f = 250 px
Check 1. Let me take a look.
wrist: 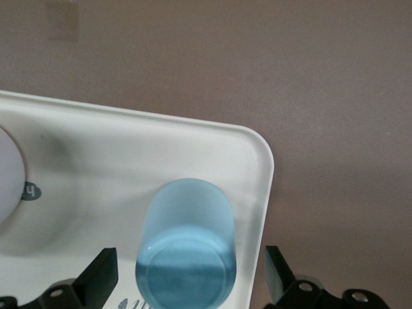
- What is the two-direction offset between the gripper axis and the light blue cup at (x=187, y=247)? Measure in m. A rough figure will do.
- Left: 0.00 m and up: 0.02 m.
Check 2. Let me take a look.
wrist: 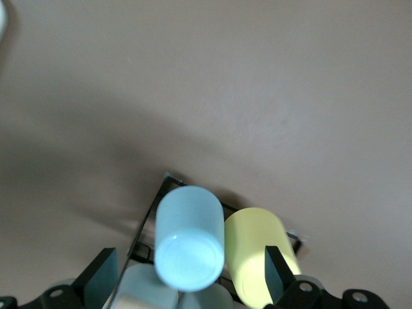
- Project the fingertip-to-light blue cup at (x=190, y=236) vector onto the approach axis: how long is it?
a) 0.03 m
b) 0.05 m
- b
